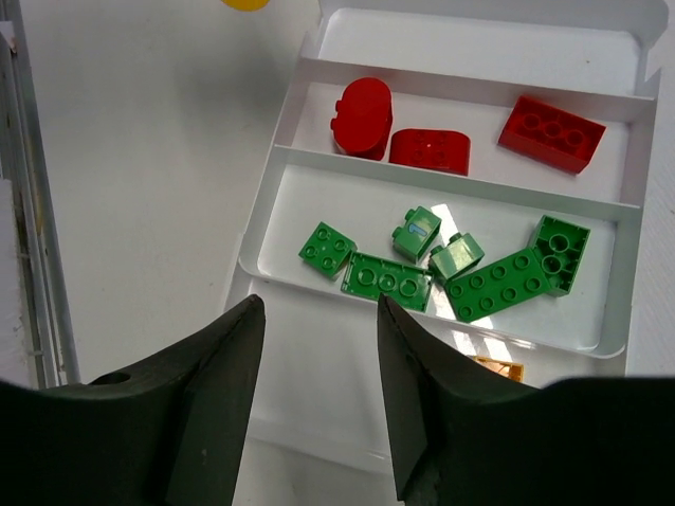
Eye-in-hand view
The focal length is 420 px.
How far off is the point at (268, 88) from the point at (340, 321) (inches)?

8.7 in.

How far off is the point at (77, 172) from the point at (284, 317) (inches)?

10.0 in.

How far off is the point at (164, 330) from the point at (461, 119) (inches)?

11.9 in.

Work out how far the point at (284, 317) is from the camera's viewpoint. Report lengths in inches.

12.9 in.

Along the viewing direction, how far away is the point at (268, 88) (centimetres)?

37.9 cm.

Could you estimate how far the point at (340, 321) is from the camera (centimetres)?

31.9 cm.

